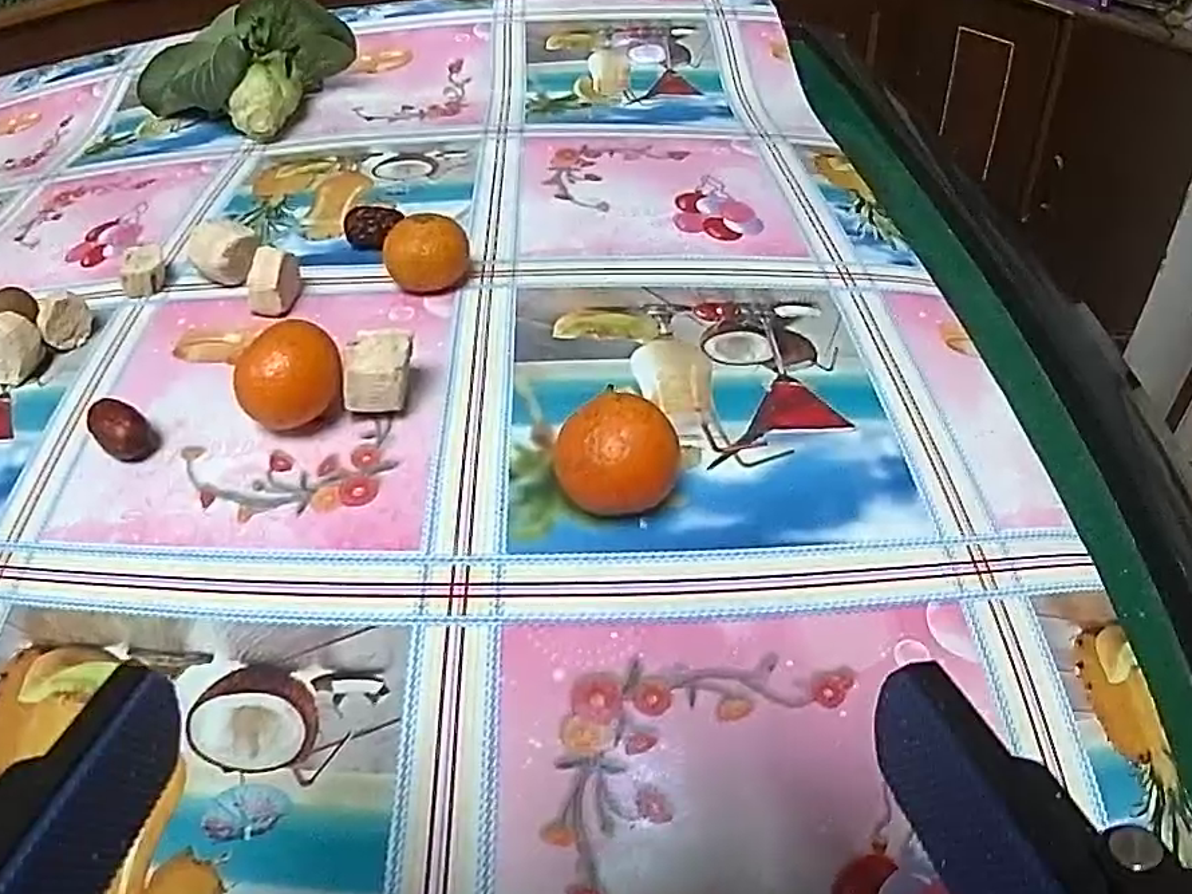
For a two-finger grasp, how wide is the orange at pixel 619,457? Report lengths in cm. 3.3
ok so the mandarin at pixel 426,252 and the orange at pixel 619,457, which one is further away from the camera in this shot mandarin
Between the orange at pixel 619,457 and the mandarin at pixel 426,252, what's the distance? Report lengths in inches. 4.8
